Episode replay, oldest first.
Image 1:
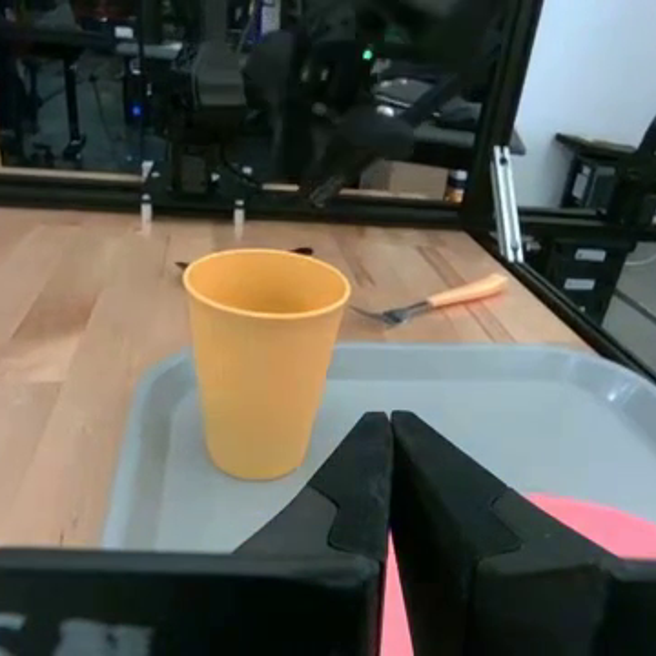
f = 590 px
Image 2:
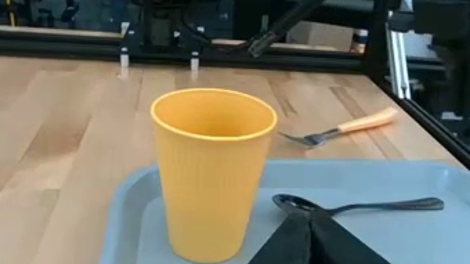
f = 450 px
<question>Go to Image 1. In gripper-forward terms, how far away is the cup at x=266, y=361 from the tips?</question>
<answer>0.158 m.</answer>
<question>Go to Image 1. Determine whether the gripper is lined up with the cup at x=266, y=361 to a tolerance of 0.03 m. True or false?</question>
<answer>False.</answer>
